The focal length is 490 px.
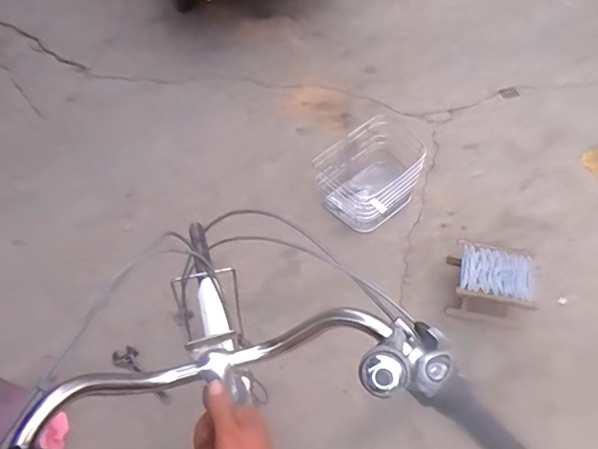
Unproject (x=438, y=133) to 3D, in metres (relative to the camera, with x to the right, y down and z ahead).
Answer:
(0.585, -0.381, 2.040)

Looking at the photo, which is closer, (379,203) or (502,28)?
(379,203)

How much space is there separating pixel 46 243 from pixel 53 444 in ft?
2.207

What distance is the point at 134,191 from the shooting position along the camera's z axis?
1.774 m

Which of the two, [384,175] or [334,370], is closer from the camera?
[334,370]

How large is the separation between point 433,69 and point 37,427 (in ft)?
6.832

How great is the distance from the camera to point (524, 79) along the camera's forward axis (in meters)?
2.167

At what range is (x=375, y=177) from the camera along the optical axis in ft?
6.187

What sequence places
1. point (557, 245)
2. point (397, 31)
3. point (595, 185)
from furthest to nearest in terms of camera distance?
point (397, 31) > point (595, 185) > point (557, 245)

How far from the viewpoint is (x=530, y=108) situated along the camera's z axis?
6.831 ft

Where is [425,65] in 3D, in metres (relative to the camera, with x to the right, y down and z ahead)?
(0.556, -0.700, 2.139)

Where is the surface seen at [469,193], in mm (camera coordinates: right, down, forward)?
(656, -118, 1868)

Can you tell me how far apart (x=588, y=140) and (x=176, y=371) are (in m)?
1.989

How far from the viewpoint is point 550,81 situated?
7.058 feet

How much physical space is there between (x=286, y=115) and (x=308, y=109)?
0.320 feet

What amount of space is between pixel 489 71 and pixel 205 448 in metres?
2.133

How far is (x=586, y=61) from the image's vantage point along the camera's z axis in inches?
87.62

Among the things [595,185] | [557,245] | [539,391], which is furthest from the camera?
[595,185]

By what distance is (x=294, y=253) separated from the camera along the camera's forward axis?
1.630 m

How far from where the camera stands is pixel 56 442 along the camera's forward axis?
1355 mm

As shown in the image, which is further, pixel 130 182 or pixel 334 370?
pixel 130 182

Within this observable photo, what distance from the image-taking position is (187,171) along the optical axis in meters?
1.882

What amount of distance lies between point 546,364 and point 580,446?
8.94 inches
